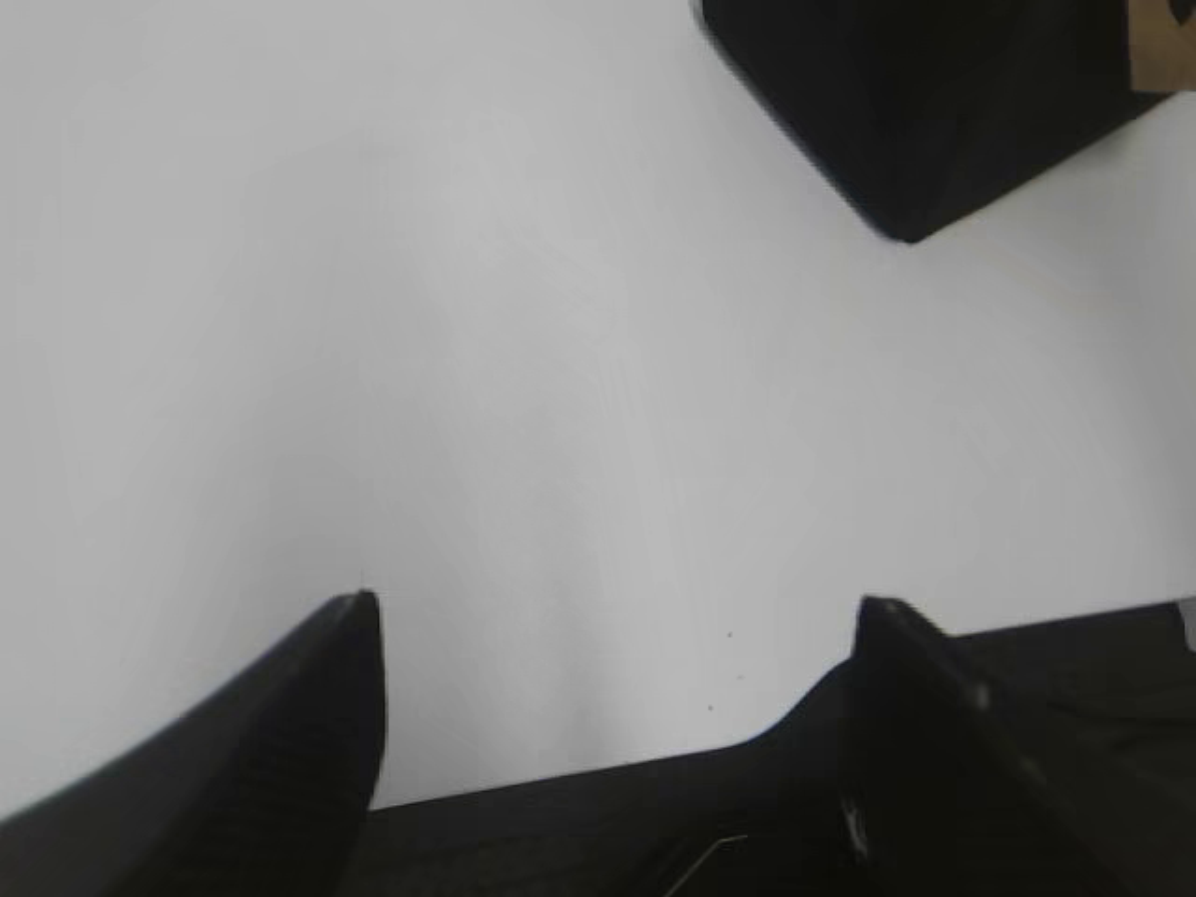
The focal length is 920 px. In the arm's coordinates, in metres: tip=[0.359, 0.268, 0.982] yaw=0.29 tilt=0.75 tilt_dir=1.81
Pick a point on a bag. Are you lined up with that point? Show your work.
Bag: at (918, 114)
Where the gripper would land if it went straight down: (576, 738)
Error right in the image ≈ 0.124 m
Error up in the image ≈ 0.222 m
Image right, in the arm's axes = (cos(yaw), sin(yaw)) = (cos(0.29), sin(0.29)) = (0.958, 0.286)
Image up, in the arm's axes = (-sin(yaw), cos(yaw)) = (-0.286, 0.958)
Move = error right × image right + error up × image up = 0.124 × (0.958, 0.286) + 0.222 × (-0.286, 0.958) = (0.055, 0.248) m
Goal = tip + move = (0.359, 0.268) + (0.055, 0.248) = (0.414, 0.516) m
Length of the move = √(0.055² + 0.248²) = 0.254 m
Lined up (within 0.02 m)? 0.254 ≥ 0.02, so no
